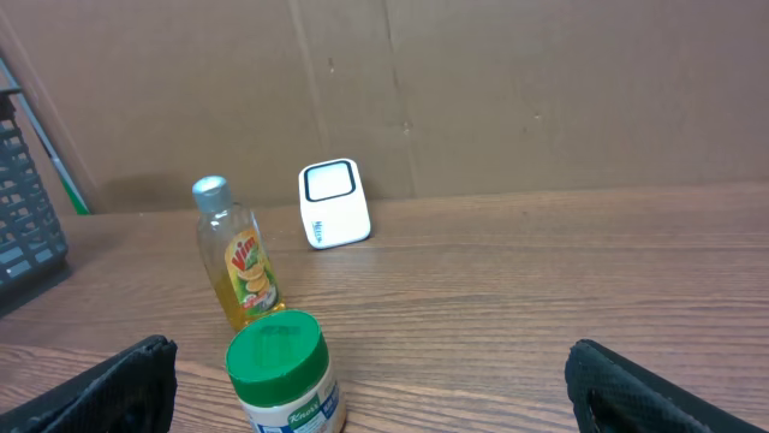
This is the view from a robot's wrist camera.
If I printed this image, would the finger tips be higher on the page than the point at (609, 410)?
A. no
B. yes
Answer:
B
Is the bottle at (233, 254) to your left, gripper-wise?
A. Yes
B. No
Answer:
A
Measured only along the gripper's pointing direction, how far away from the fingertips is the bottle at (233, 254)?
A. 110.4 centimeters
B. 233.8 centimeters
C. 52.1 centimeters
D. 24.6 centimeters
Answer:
D
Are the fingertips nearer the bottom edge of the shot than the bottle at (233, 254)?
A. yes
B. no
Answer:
A
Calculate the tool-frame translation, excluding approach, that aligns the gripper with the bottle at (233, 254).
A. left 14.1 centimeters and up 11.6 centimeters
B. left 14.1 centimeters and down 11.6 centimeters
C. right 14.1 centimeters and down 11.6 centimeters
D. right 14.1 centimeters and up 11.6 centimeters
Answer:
B
